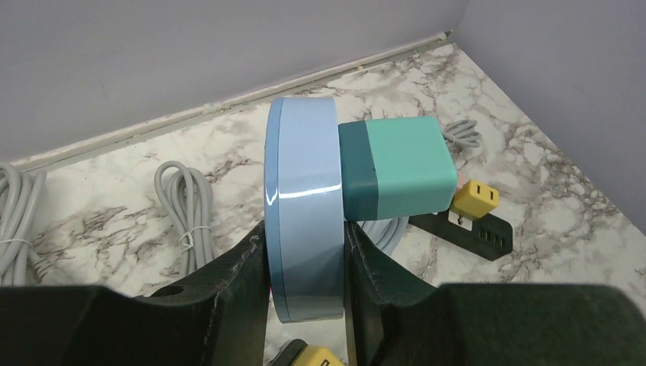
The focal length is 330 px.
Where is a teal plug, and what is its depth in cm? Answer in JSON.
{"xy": [398, 167], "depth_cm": 12.7}
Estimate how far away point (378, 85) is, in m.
0.550
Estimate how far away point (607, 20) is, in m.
0.523
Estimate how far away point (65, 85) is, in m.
0.303
